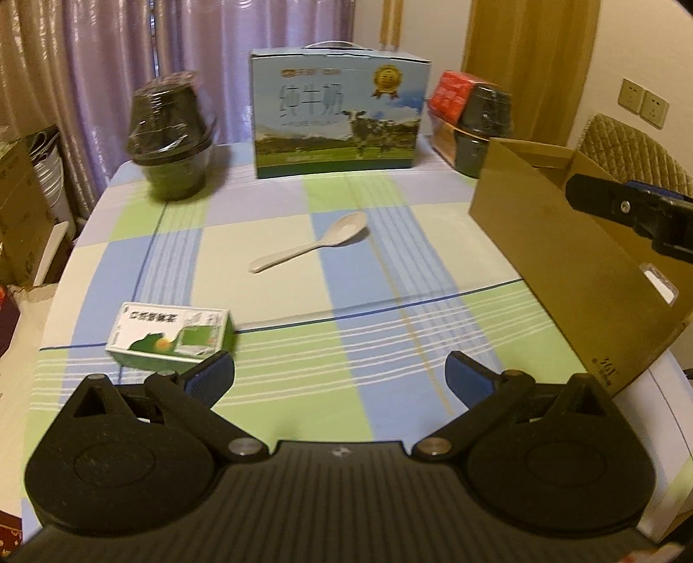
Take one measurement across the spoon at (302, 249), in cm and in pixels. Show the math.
Real size ~ 14.8 cm
Edge pixels: (256, 273), (366, 218)
Size in the image = sqrt((366 - 256)**2 + (273 - 218)**2) = 123 px
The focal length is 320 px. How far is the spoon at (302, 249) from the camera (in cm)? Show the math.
Distance = focal length * real size / size in the image = 320 * 14.8 / 123 = 38.5 cm
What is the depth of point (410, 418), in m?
0.243
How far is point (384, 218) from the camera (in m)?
0.433
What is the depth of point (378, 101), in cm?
44.1
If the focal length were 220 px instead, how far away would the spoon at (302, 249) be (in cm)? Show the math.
Distance = focal length * real size / size in the image = 220 * 14.8 / 123 = 26.5 cm
